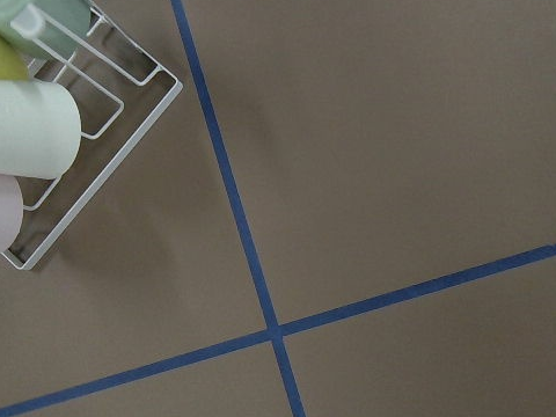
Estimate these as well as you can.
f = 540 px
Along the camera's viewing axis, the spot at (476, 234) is 44 cm out.
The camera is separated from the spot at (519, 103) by 44 cm.
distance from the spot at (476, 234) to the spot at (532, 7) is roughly 20 cm
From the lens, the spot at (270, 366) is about 45 cm away.
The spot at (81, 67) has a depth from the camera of 51 cm.
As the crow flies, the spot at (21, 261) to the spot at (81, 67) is 19 cm.
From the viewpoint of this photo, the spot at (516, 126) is 44 cm away.
